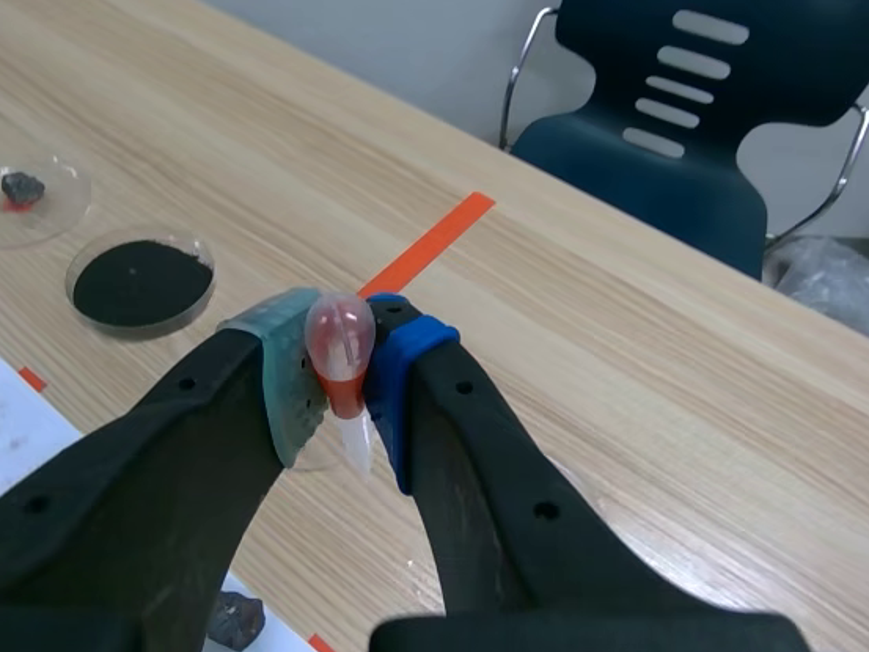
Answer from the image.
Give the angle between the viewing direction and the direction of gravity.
39°
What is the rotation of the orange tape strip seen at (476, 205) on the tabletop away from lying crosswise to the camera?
55°
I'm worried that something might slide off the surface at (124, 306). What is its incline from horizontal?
4°
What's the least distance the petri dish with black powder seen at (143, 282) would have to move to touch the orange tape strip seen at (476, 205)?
9.4 centimetres
